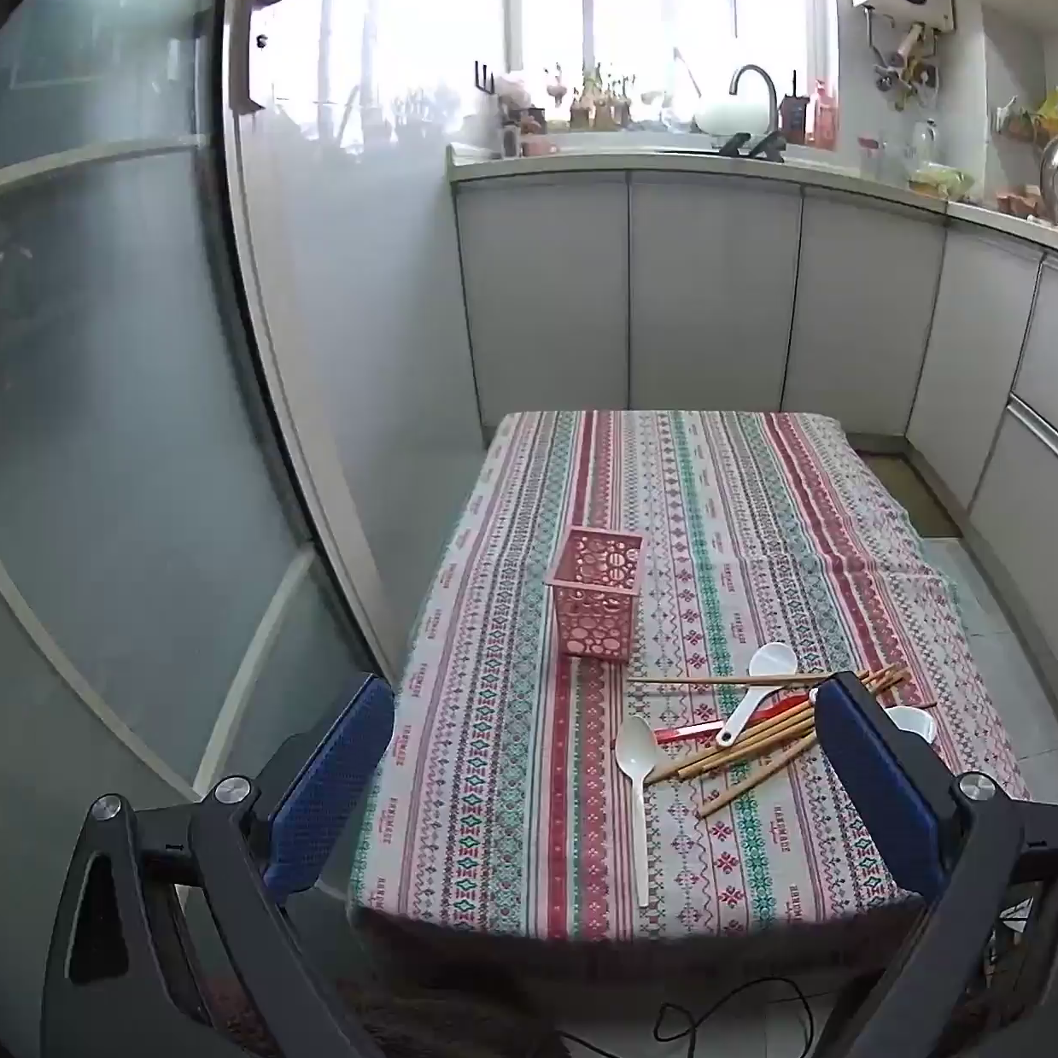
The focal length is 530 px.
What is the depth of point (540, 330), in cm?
122.6
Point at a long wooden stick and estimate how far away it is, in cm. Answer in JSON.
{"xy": [725, 798], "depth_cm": 37.3}
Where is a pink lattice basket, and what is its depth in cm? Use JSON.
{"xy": [606, 622], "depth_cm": 45.7}
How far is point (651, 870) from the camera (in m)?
0.329
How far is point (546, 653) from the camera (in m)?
0.499
